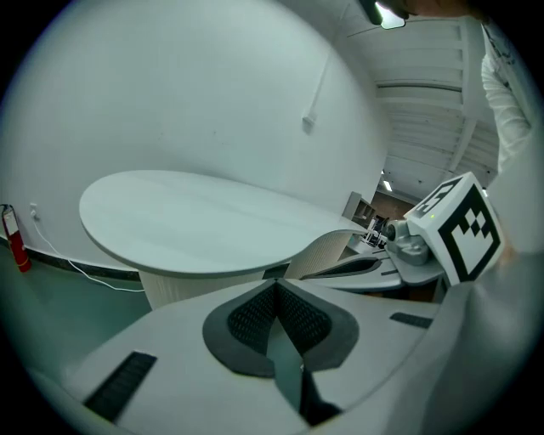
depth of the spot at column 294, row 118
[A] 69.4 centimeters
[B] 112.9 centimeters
A
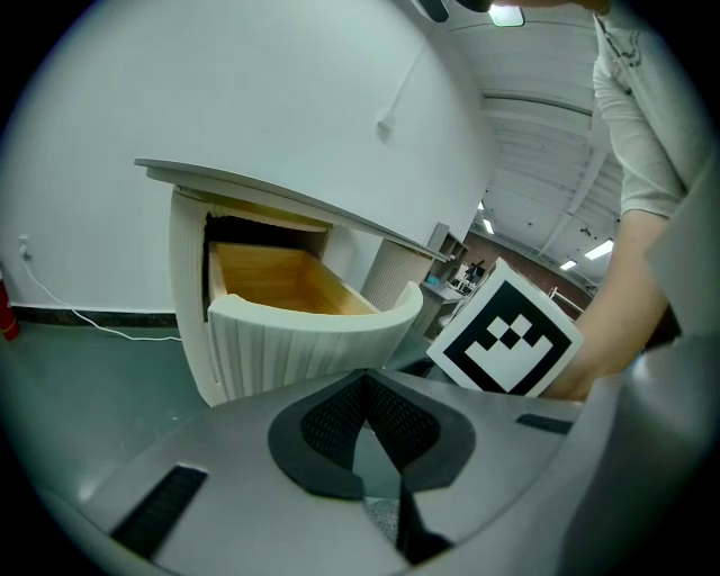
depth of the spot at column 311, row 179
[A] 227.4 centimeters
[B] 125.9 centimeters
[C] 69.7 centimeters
C
